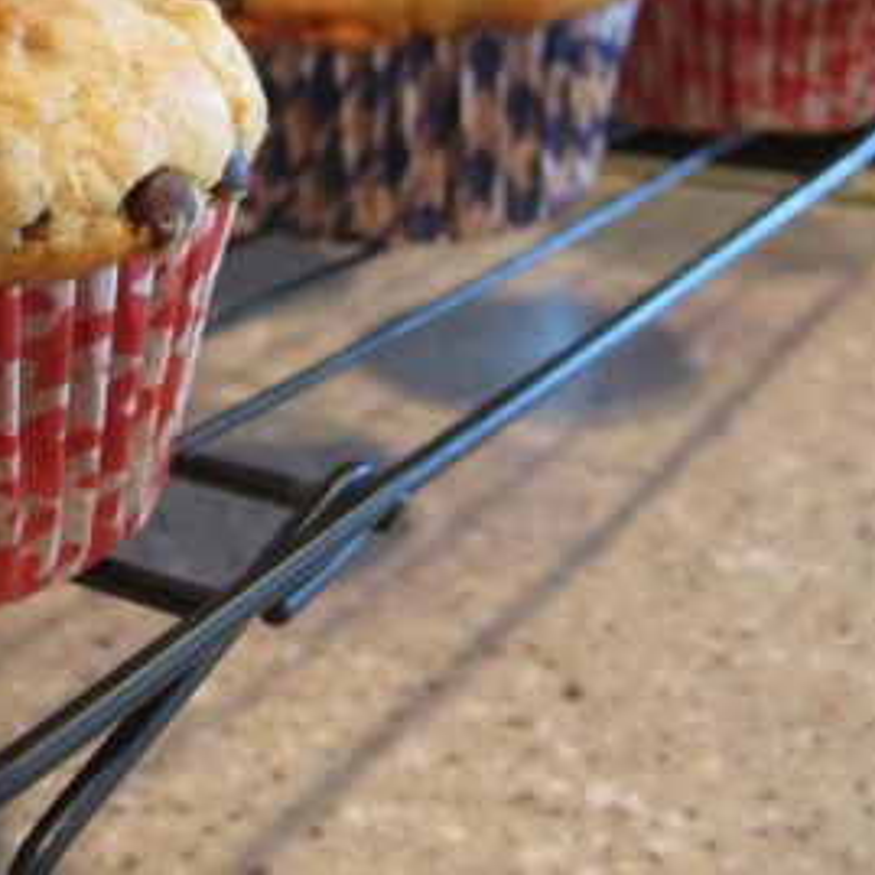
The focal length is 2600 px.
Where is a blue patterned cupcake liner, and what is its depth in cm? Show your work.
Location: (437, 131)
Edge pixels: (255, 170), (613, 92)
Apparent size = √((613 - 255)² + (170 - 92)²) = 366 px
Real size ≈ 5.0 cm
Distance = focal length × real size / apparent size = 2600 × 5.0 / 366 = 35.5 cm
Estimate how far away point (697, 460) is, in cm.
35.3
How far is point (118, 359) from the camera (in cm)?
25.5
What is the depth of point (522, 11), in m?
0.34
